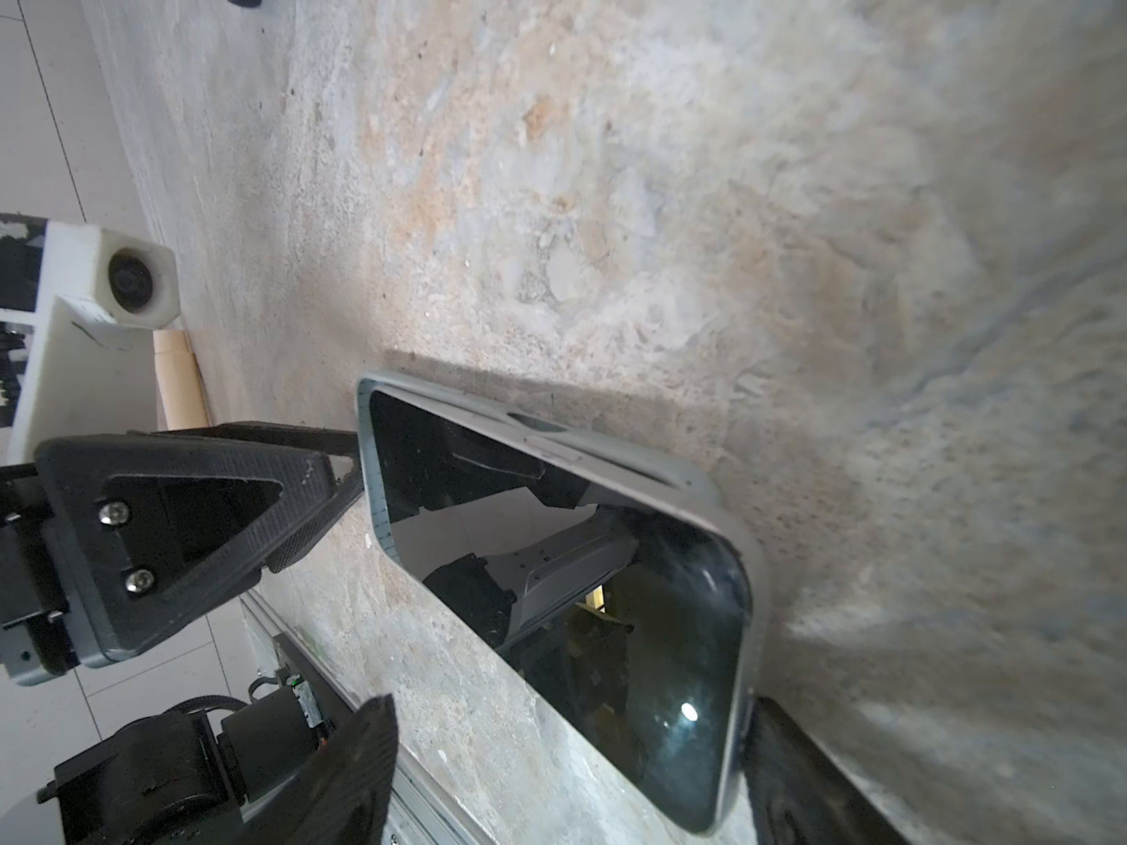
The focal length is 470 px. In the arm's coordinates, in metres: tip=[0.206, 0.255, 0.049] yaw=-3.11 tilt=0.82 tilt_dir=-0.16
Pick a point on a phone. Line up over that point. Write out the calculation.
Phone: at (566, 585)
Going straight down, the gripper lands at: (626, 666)
Offset right in the image ≈ -0.020 m
Offset up in the image ≈ 0.012 m
Image right, in the arm's axes = (cos(yaw), sin(yaw)) = (cos(-3.11), sin(-3.11)) = (-1.000, -0.032)
Image up, in the arm's axes = (-sin(yaw), cos(yaw)) = (0.032, -1.000)
Move = offset right × image right + offset up × image up = -0.020 × (-1.000, -0.032) + 0.012 × (0.032, -1.000) = (0.020, -0.011) m
New position = tip + move = (0.206, 0.255) + (0.020, -0.011) = (0.226, 0.244) m
Distance to move = √(0.020² + (-0.011)²) = 0.023 m
Lined up to begin with (within 0.02 m)? 0.023 ≥ 0.02, so no
